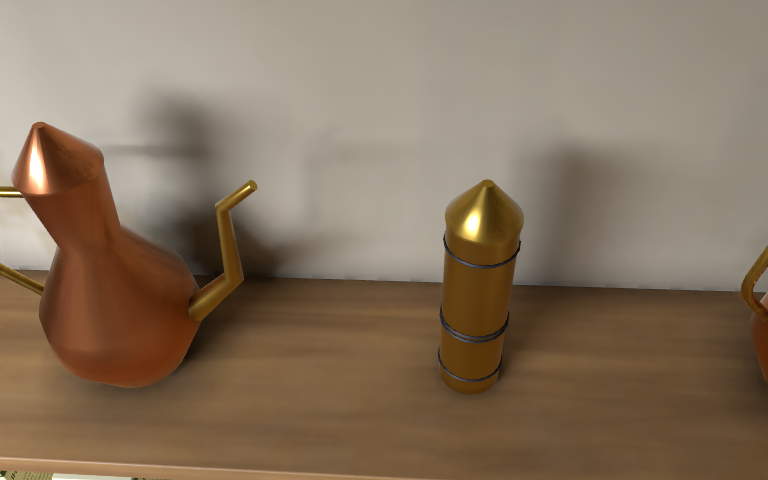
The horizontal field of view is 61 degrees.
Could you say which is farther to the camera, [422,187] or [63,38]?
[422,187]

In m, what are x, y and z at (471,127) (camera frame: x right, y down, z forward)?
(0.067, -0.087, 0.499)

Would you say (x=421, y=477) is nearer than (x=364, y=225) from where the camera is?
Yes

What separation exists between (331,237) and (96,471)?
0.268m

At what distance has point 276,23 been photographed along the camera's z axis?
1.479 ft

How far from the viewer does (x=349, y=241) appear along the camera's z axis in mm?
592

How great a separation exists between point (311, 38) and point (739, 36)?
0.954 ft

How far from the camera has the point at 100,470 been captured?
0.502 m

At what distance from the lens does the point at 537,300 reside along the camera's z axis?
0.600m

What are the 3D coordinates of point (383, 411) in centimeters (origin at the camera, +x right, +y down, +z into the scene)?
(0.0, 13.8, 52.0)

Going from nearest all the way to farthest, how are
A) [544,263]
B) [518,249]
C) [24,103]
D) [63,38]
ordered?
[518,249] < [63,38] < [24,103] < [544,263]

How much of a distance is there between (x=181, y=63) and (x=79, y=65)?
0.079 m

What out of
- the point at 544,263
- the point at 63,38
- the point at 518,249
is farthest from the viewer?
the point at 544,263

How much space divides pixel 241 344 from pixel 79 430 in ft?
0.468

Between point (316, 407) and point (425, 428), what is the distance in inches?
3.53

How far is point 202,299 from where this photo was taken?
50.5 cm

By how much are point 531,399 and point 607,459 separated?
2.81 inches

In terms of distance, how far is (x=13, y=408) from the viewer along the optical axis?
53.2cm

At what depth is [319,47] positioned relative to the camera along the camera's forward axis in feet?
1.513

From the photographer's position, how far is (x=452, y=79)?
1.547 ft

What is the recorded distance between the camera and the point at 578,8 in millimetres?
429

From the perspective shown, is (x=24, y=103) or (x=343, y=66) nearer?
(x=343, y=66)

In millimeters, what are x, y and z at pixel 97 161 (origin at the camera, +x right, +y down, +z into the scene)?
(-190, -52, 429)
